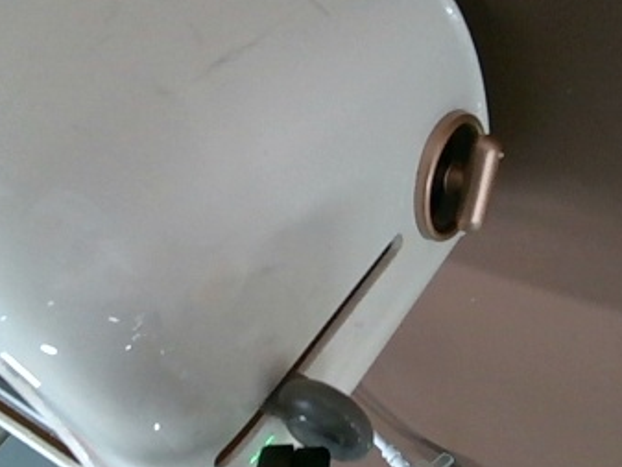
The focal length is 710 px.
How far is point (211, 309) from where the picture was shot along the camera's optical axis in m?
0.153

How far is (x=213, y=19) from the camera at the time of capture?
0.603 ft

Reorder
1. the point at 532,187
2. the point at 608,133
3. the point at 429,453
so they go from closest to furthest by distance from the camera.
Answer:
1. the point at 608,133
2. the point at 532,187
3. the point at 429,453

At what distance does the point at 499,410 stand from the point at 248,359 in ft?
0.852

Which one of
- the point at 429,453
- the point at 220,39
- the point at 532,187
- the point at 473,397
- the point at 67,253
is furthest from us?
the point at 429,453

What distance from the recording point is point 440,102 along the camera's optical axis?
0.671 ft

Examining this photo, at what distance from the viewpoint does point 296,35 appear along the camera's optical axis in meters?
0.182

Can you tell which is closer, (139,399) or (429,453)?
(139,399)

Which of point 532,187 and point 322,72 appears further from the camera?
point 532,187

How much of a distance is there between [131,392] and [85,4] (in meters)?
0.111

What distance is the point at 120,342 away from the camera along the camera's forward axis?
143 mm

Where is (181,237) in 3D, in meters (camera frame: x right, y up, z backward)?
(-0.027, -0.001, -0.150)

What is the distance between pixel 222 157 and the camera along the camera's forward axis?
0.524 feet

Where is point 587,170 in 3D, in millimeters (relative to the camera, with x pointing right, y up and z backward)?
(95, 22, -240)

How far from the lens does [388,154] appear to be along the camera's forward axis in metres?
0.190

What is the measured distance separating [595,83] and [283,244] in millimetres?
117

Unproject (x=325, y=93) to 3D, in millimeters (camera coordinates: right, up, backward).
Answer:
(4, 35, -177)

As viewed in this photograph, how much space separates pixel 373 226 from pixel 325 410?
5.3 cm

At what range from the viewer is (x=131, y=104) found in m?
0.164

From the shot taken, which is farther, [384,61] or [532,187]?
[532,187]

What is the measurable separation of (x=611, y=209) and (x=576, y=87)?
0.050 m

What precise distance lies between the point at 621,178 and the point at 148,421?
0.171 metres

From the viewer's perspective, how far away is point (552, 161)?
24.6 cm
